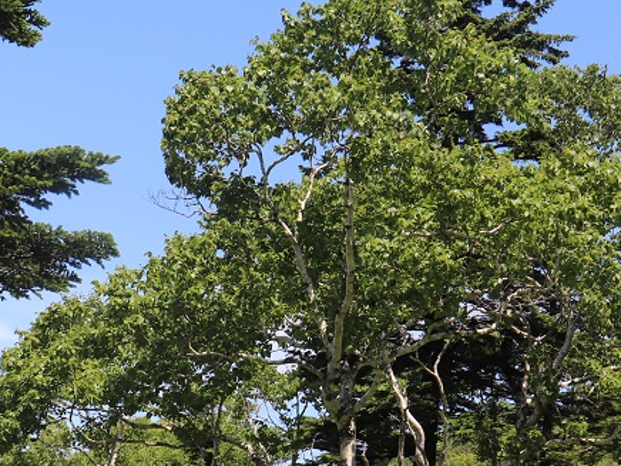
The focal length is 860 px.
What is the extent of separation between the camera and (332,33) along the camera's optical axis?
10.4 meters

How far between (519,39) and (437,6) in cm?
1082

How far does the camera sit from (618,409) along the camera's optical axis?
16989mm

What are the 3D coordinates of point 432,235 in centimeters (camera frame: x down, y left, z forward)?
(6, -155, 1088)

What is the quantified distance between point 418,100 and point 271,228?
246 centimetres

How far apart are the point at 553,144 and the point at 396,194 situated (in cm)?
889

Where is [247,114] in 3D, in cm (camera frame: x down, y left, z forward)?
(-132, 71, 1042)

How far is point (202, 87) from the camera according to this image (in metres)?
10.6

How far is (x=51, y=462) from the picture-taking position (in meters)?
26.5

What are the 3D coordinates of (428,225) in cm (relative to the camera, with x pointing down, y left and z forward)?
(-6, -145, 1058)

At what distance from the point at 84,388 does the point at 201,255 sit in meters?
5.28

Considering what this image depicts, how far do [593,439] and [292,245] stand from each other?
21.5 feet

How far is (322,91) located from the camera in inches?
398

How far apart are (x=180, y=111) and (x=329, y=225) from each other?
2.20 metres

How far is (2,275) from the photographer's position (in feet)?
35.8

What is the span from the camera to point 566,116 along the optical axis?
18.5 metres

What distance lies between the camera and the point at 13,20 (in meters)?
11.3

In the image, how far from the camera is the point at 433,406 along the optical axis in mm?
18990
